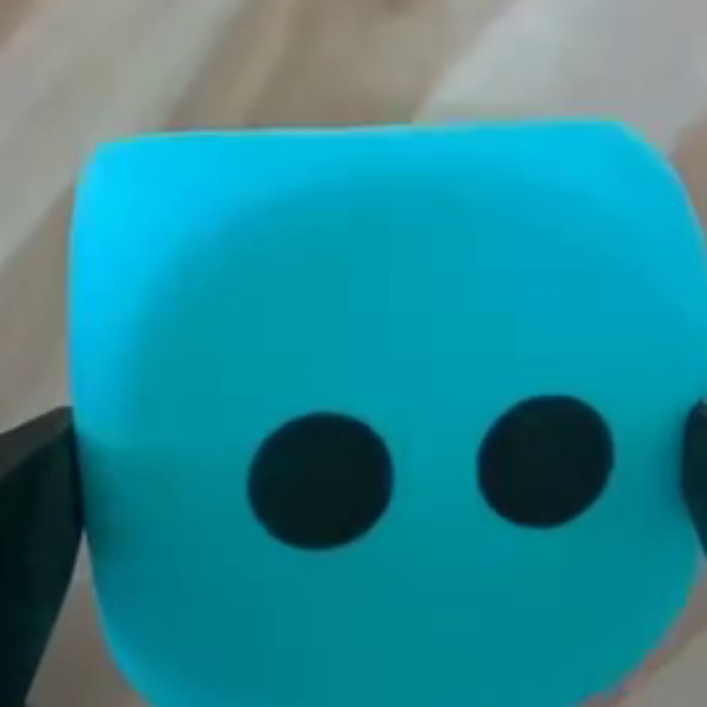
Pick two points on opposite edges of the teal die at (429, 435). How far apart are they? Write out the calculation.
Actual span ≈ 7.1 cm
Endpoints: (81, 448), (682, 427)
Apparent span = √((682 − 81)² + (448 − 427)²) = 601 px
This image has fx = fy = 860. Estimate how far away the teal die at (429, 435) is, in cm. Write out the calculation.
Distance = focal length × actual span ÷ apparent span = 860 × 7.1 ÷ 601 = 10.2 cm
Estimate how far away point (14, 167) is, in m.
0.169
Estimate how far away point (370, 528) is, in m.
0.099
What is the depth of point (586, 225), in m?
0.097
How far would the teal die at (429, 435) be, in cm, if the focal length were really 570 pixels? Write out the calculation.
Distance = focal length × actual span ÷ apparent span = 570 × 7.1 ÷ 601 = 6.7 cm
